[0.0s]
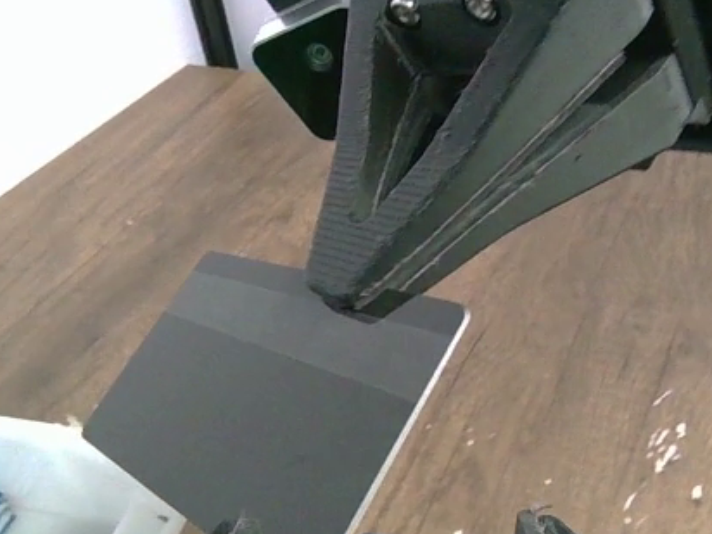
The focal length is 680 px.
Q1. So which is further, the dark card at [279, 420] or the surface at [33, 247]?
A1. The surface at [33, 247]

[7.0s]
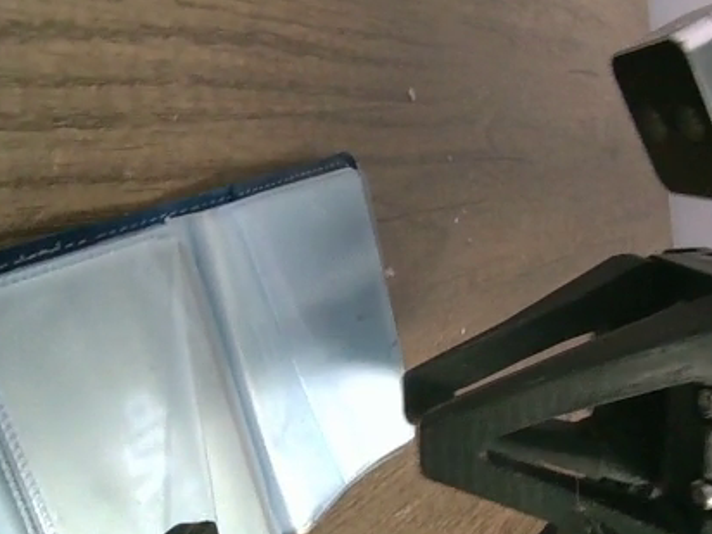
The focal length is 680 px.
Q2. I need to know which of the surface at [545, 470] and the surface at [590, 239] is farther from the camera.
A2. The surface at [590, 239]

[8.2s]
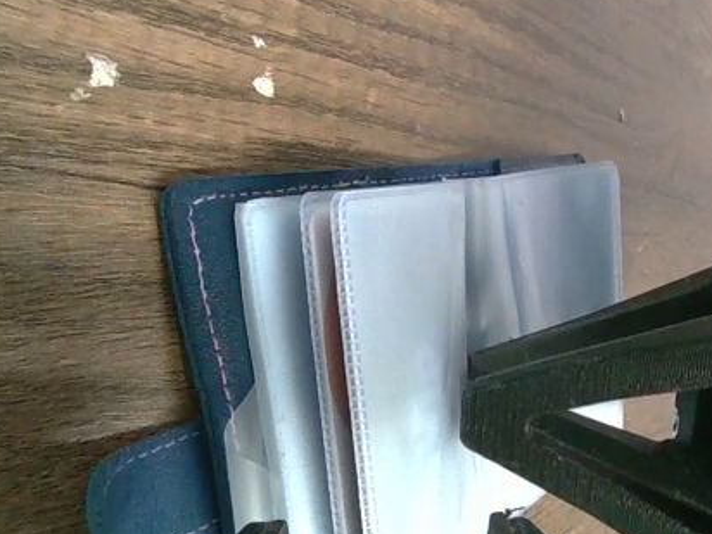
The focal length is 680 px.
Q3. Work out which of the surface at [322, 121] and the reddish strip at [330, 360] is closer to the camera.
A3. The reddish strip at [330, 360]

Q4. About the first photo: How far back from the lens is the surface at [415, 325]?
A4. Approx. 117 mm

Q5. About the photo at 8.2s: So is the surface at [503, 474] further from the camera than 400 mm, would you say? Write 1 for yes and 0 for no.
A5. 0

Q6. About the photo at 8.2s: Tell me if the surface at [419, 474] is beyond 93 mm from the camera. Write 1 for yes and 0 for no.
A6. 1

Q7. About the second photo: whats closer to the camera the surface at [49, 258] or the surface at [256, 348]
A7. The surface at [49, 258]

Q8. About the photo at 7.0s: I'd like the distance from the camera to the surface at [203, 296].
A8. Approx. 174 mm

